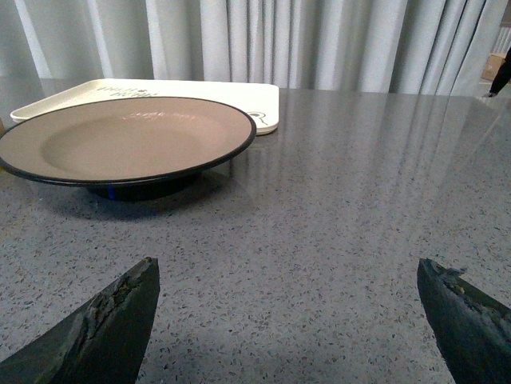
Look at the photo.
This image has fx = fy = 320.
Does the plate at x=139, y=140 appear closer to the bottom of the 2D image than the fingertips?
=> No.
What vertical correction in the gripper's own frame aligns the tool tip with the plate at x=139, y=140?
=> Shift 46 millimeters down.
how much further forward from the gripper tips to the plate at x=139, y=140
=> Roughly 241 millimeters.
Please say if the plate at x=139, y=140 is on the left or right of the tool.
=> Hmm, left.
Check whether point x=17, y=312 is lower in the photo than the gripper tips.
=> Yes.
